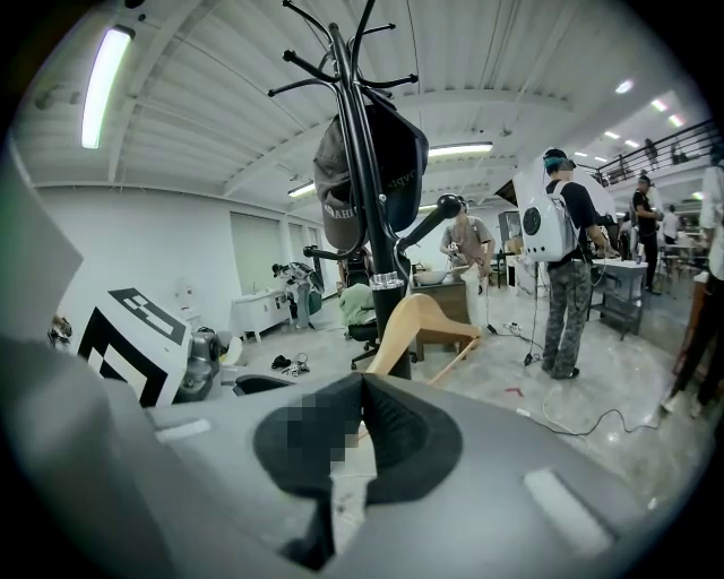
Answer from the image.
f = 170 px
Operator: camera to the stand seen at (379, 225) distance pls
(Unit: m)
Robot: 0.25 m.
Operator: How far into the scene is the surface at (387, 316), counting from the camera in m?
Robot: 0.27 m.
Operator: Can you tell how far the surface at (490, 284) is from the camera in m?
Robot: 3.73 m.
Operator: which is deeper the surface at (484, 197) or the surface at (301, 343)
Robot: The surface at (484, 197).
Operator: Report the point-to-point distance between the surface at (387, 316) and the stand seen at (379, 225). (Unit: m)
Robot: 0.14 m.
